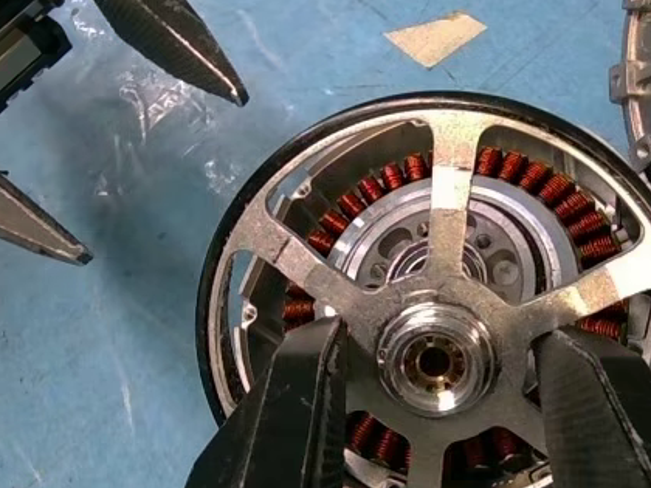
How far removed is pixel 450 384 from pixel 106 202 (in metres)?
0.178

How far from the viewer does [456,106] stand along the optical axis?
0.094 m

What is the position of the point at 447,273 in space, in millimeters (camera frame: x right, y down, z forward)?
(19, 5, 94)

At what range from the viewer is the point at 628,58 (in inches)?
4.81

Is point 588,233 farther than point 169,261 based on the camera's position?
No

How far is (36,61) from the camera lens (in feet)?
0.559

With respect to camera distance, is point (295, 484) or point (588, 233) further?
point (588, 233)

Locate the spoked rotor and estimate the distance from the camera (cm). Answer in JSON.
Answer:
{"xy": [447, 316], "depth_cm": 9.2}

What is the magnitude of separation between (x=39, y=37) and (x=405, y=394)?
139 millimetres

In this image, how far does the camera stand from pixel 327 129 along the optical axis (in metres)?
0.099

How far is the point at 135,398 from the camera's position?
184mm

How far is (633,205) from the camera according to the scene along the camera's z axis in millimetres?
96

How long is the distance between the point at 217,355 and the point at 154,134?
0.516ft

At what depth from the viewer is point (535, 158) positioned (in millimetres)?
102

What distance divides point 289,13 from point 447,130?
0.170 metres

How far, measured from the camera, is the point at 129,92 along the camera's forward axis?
0.861ft

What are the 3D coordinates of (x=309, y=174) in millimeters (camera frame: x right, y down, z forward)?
(-3, -11, 103)

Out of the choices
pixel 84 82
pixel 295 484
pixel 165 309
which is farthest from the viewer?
pixel 84 82
